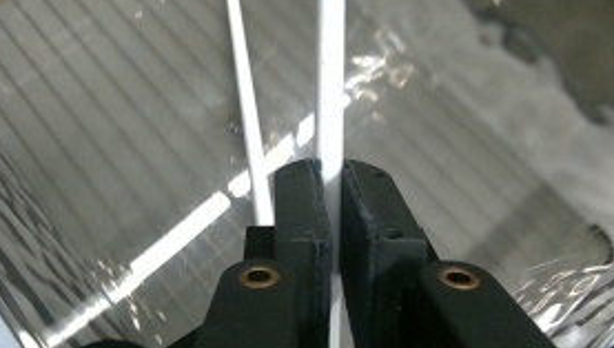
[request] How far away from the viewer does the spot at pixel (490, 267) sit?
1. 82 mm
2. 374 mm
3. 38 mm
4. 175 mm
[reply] 4
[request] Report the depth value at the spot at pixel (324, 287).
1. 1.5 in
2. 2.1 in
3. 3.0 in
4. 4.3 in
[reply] 3
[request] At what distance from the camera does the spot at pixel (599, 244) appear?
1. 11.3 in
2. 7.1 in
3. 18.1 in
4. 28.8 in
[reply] 2
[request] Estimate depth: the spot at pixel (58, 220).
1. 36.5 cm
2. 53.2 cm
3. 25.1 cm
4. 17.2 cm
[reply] 4
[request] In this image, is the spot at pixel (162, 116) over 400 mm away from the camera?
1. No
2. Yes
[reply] 1
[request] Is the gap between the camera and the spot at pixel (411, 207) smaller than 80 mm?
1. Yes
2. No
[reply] 2
